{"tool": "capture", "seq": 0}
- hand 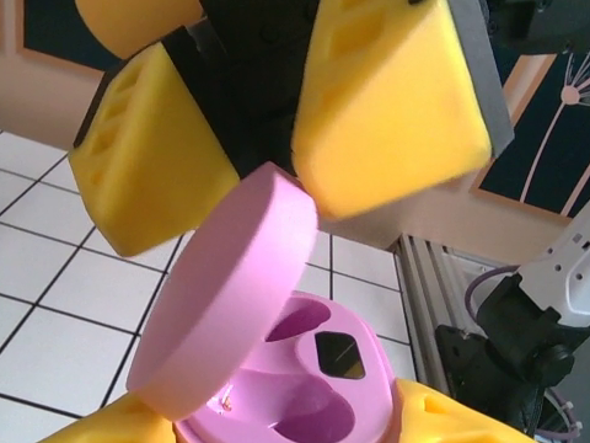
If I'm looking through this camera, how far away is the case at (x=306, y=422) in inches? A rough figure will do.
3 inches
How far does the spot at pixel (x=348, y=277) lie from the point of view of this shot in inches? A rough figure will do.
26 inches
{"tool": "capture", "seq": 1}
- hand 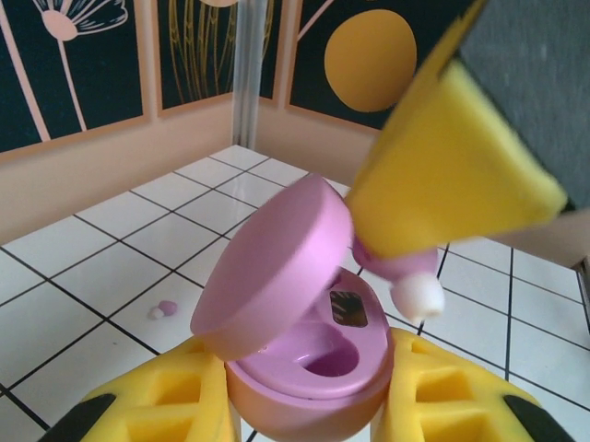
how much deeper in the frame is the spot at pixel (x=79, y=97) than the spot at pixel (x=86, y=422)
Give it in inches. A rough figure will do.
17 inches
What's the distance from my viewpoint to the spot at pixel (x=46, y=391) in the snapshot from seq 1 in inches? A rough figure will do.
13 inches
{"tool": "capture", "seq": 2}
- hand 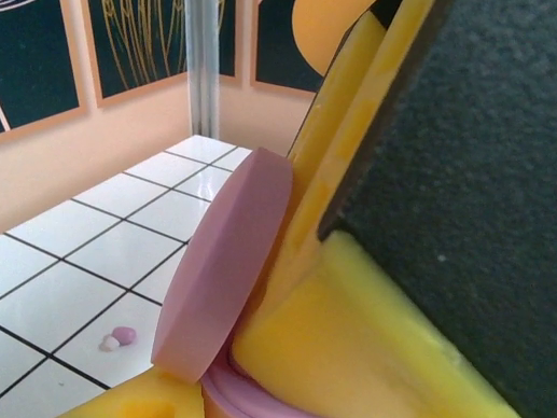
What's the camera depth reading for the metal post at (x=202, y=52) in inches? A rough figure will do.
31 inches
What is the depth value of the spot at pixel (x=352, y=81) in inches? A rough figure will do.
3 inches
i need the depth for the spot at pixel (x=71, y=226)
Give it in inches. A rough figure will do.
21 inches
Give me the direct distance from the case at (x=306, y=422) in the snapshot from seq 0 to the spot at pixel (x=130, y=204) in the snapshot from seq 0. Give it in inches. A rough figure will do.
3 inches
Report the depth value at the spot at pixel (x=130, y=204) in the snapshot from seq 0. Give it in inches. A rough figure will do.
5 inches
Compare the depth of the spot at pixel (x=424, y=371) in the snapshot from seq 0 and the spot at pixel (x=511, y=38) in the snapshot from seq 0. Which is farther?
the spot at pixel (x=424, y=371) in the snapshot from seq 0
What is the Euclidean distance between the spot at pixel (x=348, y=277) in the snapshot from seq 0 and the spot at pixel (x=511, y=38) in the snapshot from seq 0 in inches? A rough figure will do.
18 inches
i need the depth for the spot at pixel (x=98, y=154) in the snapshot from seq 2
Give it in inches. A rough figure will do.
25 inches
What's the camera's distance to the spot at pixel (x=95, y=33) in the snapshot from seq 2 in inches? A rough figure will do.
23 inches
